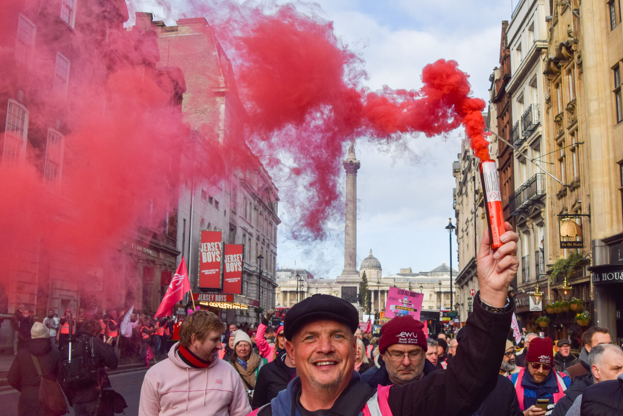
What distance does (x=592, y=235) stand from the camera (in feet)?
67.6

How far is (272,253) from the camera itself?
147ft

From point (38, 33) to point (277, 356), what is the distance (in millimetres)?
5949

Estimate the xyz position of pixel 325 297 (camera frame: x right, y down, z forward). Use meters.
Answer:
(0.06, 0.35, 2.38)

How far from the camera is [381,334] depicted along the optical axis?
14.6 ft

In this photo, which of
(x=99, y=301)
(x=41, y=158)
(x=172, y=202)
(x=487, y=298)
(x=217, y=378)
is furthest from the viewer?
(x=99, y=301)

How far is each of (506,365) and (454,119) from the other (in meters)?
3.03

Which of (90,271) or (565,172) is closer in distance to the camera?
(90,271)

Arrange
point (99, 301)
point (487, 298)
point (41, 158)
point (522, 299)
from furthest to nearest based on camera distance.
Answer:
1. point (522, 299)
2. point (99, 301)
3. point (41, 158)
4. point (487, 298)

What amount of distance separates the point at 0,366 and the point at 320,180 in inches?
452

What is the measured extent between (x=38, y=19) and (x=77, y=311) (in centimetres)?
1195

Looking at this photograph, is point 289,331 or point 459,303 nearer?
point 289,331

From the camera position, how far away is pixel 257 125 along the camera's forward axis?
8645mm

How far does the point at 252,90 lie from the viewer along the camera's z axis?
830 cm

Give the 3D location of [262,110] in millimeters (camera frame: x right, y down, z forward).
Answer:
(-659, -1333, 8426)

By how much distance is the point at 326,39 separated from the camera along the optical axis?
799 centimetres

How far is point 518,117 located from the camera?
32.4 m

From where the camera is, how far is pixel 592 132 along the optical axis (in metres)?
20.3

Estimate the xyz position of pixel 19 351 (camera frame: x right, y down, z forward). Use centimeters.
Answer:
(-352, 173, 752)

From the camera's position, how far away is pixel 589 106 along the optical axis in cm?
2050

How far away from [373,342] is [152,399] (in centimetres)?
1594

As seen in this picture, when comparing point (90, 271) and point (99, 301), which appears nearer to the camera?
point (90, 271)

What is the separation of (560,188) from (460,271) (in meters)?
42.2
